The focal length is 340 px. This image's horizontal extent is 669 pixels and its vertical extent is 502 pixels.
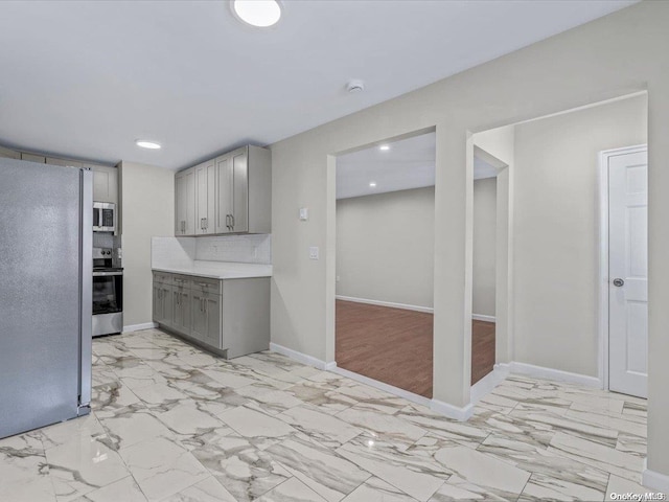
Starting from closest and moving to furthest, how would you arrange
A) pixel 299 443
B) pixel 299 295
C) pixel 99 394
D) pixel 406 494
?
pixel 406 494
pixel 299 443
pixel 99 394
pixel 299 295

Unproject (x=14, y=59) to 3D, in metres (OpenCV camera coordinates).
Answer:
(-2.14, -1.28, 2.25)

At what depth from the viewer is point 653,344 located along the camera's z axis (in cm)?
171

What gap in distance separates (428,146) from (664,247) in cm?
282

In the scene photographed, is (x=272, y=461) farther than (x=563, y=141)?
No

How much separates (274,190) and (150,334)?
277cm

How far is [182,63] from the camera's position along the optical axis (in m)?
2.30

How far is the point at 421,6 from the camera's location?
5.85 ft

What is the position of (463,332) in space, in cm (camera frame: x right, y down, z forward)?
(93, 58, 243)

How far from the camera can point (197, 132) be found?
3662 mm

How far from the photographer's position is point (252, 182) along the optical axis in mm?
3900

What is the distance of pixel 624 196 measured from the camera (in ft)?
9.48

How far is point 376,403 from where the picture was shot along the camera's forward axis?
107 inches

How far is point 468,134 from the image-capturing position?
2.41 m

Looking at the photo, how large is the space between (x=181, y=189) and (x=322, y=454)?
437cm

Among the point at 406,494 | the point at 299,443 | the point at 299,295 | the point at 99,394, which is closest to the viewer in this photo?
the point at 406,494

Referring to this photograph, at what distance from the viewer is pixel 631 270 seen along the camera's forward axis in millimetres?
2863

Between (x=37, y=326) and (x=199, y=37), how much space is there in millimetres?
2165

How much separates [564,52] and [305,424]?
2.87 metres

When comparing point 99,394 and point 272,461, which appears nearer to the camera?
point 272,461

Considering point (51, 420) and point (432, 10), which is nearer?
point (432, 10)

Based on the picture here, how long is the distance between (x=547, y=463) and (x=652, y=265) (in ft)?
4.08

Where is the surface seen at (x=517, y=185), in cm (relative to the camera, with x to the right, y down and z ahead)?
(189, -67, 347)
